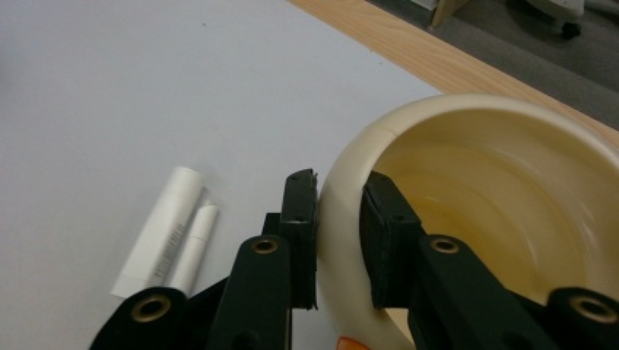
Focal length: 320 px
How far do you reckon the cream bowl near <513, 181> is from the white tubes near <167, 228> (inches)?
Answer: Estimated: 7.5 in.
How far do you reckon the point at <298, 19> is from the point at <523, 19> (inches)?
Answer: Estimated: 60.3 in.
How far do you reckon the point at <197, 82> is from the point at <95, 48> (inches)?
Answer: Estimated: 4.9 in.
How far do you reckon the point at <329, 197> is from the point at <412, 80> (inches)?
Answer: Estimated: 9.8 in.
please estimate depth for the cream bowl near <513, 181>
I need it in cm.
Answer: Around 13.0 cm.
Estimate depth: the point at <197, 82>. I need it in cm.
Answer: It's about 29.9 cm away.
